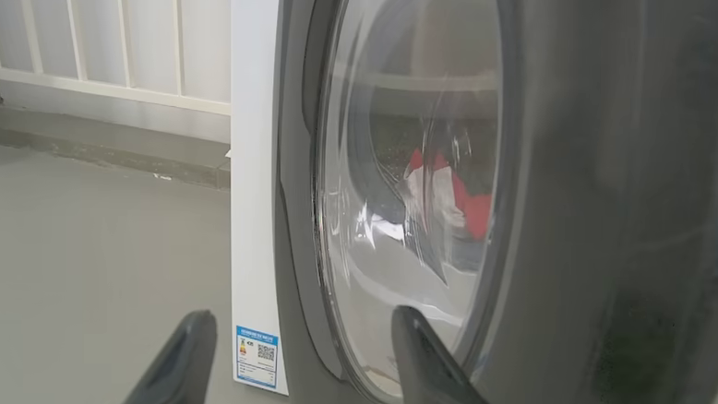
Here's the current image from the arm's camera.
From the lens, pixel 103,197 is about 1051 millimetres away.
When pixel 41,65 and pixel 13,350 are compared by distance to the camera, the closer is pixel 13,350.
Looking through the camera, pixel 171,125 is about 1312 millimetres away.
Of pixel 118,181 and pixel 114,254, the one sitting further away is pixel 118,181.
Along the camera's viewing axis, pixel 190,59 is 1195 millimetres out.
